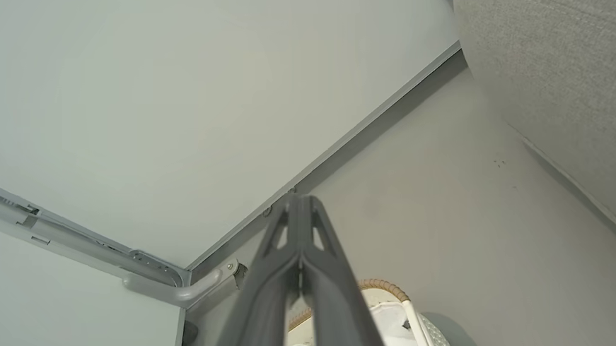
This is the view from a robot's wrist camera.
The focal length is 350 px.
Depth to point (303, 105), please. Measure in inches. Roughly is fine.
Somewhere near 30 in.
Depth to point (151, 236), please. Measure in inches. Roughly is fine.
Somewhere near 36 in.
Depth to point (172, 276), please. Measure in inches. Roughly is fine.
Somewhere near 38 in.
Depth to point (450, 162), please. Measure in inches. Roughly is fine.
Somewhere near 26 in.
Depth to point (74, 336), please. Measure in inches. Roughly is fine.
Somewhere near 26 in.
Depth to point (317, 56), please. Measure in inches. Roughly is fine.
Somewhere near 28 in.
